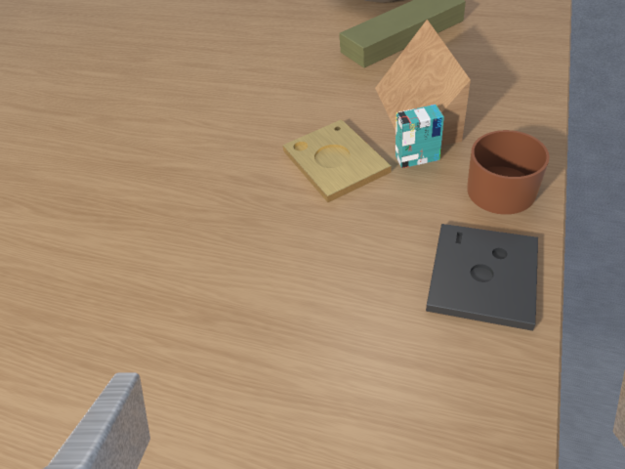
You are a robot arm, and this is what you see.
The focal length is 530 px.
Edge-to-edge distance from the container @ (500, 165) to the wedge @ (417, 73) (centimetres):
4
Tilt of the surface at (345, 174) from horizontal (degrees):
0
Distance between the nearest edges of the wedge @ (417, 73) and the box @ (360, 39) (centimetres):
4
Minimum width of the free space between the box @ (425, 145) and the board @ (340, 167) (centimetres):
1
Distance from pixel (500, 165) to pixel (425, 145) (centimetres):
7
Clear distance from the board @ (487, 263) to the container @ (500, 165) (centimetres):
3
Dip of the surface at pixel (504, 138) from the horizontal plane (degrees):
89
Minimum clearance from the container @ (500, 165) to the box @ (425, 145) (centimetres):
4
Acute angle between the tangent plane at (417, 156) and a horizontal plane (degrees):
90
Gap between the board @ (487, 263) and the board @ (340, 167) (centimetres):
8
